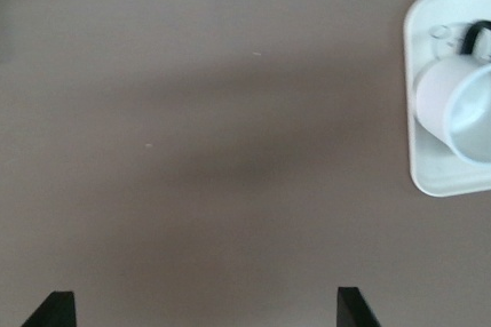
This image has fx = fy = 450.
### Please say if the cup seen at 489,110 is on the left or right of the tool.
Right.

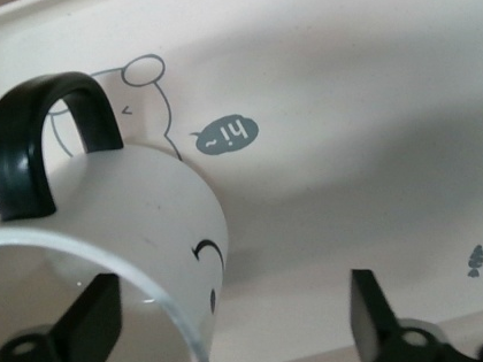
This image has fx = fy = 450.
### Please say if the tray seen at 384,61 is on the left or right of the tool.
Right.

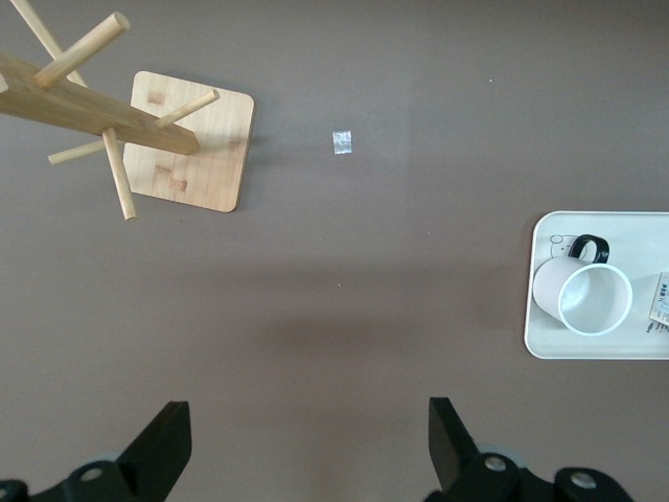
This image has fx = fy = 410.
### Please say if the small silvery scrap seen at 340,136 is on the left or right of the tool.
Right.

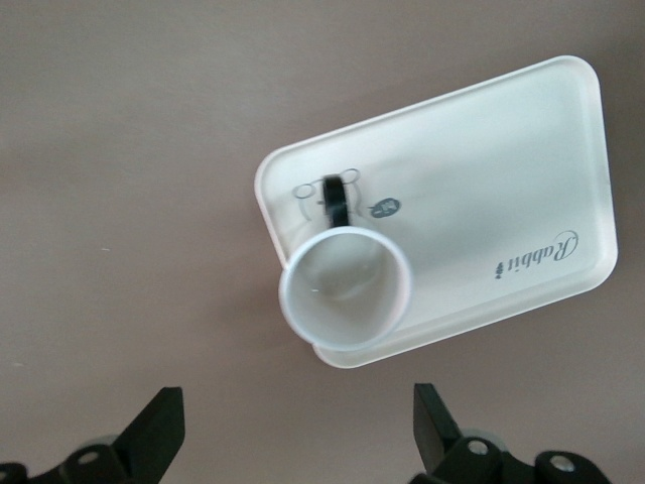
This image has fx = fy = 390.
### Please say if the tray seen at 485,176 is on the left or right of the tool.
Right.

